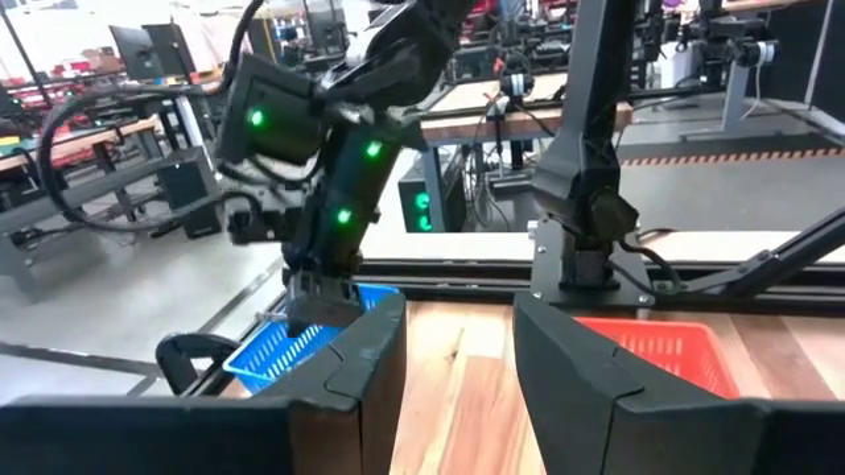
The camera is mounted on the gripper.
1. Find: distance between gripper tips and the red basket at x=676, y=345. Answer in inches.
Close to 12.7 inches.
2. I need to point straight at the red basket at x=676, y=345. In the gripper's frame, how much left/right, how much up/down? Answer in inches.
Move 7.8 inches to the right and 5.8 inches down.
